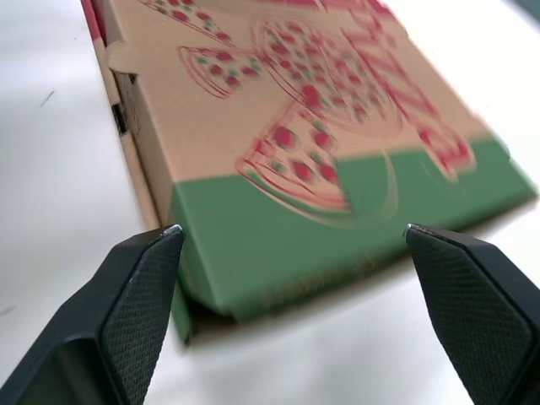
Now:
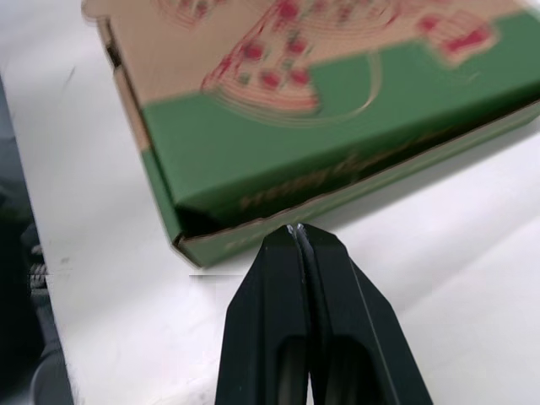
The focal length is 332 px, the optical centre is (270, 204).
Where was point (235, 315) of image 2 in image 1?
on the gripper
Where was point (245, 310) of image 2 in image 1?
on the gripper
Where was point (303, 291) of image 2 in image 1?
on the gripper
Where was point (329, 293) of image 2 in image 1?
on the gripper
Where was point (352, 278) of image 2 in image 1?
on the gripper
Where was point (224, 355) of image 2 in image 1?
on the gripper
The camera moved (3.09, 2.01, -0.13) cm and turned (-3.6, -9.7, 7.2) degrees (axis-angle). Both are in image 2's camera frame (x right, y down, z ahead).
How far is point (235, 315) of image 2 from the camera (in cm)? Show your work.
Same point in image 1: it moves with the camera, so can't triangulate
Depth by eye ≈ 6.7 cm
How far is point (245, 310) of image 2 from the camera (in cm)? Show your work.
Same point in image 1: it moves with the camera, so can't triangulate
Depth by eye ≈ 6.6 cm
